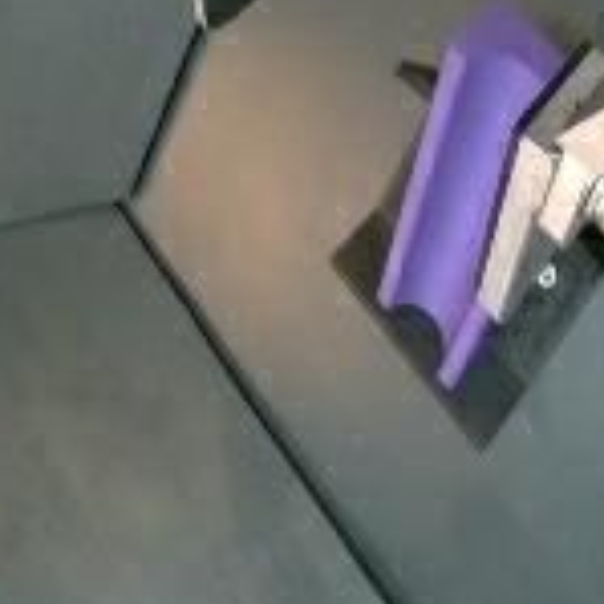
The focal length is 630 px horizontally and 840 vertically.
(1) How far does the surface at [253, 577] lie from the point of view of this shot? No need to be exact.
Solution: 43 centimeters.
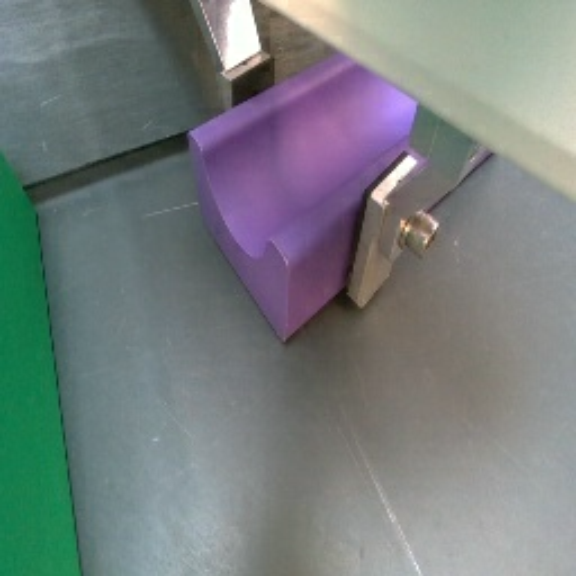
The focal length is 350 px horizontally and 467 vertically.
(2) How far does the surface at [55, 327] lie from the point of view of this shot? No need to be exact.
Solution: 13 centimeters.
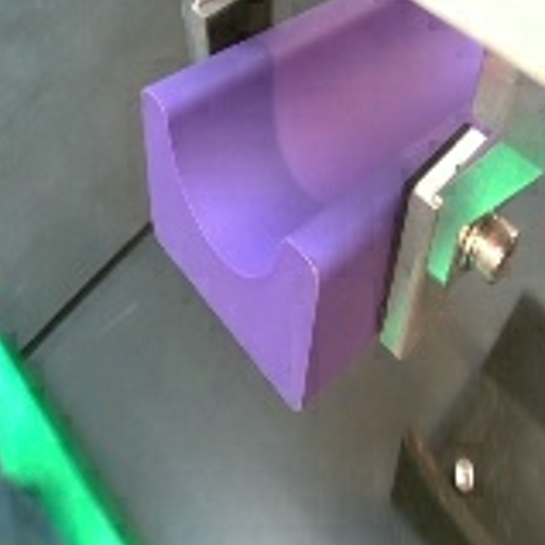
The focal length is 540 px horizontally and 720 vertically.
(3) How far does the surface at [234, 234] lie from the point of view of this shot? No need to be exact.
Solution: 14 centimeters.
